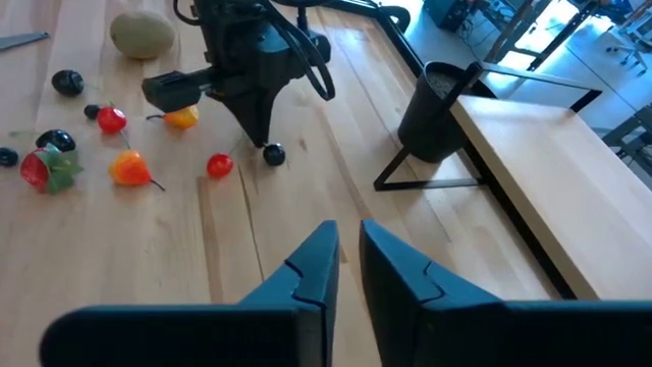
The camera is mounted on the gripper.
Along the optical axis, the spot at (x=184, y=32) is offset behind the spot at (x=180, y=83) by 7.1 inches.
Along the optical axis, the spot at (x=115, y=124) is offset behind the spot at (x=199, y=294) by 1.9 inches.
Along the optical axis, the spot at (x=275, y=149) is offset behind the spot at (x=418, y=278) by 11.4 inches.
From the look of it, the spot at (x=187, y=215) is 11.6 inches from the camera.
The 3D distance between the spot at (x=187, y=215) and the spot at (x=275, y=149) comes to 4.4 inches.
As the crow flies, the spot at (x=180, y=83) to the spot at (x=199, y=294) is 6.7 inches.
